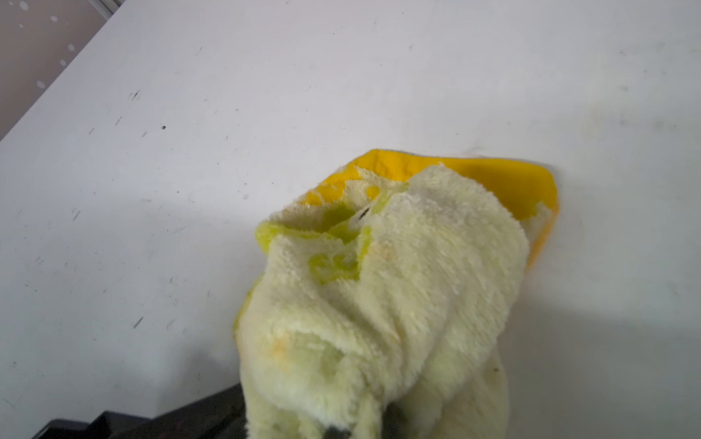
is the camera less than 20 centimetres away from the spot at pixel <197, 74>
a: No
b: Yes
a: No
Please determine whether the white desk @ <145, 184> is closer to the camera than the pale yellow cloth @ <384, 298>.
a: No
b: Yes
a: No
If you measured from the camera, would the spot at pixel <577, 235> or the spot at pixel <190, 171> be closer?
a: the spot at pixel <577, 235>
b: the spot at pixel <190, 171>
a: the spot at pixel <577, 235>
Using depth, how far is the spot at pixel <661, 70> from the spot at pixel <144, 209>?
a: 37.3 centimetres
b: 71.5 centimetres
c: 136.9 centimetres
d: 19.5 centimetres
a: 37.3 centimetres
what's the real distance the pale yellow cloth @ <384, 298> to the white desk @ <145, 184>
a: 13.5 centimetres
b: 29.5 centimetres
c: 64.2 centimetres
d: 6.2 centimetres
b: 29.5 centimetres
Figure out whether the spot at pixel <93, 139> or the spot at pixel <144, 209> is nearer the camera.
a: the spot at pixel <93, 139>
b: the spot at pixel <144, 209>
b: the spot at pixel <144, 209>
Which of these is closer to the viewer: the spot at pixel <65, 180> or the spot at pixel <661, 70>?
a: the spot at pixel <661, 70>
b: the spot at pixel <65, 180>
a: the spot at pixel <661, 70>
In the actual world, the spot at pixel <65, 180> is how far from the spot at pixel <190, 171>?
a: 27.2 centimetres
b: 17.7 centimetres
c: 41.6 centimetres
b: 17.7 centimetres
